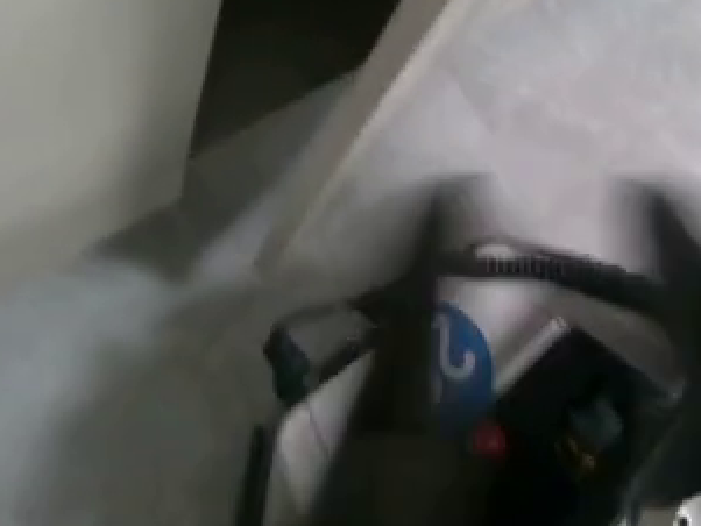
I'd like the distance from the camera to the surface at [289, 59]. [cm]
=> 76.8 cm
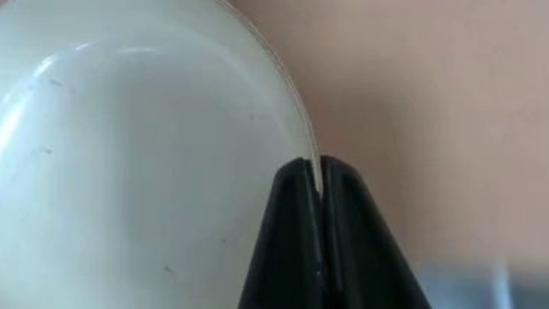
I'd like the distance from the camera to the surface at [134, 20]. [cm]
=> 17.2 cm
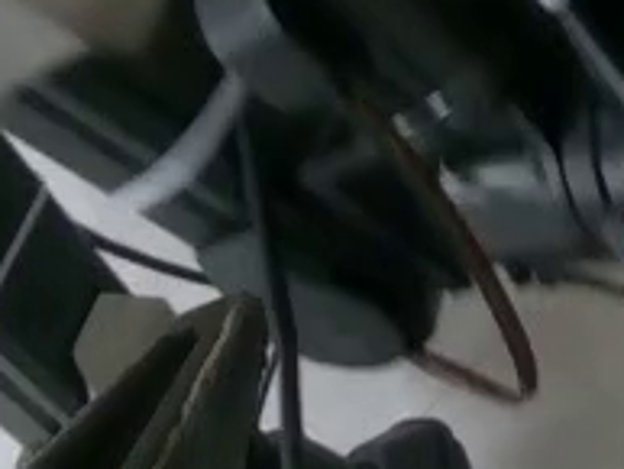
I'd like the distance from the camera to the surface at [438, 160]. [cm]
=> 27.9 cm
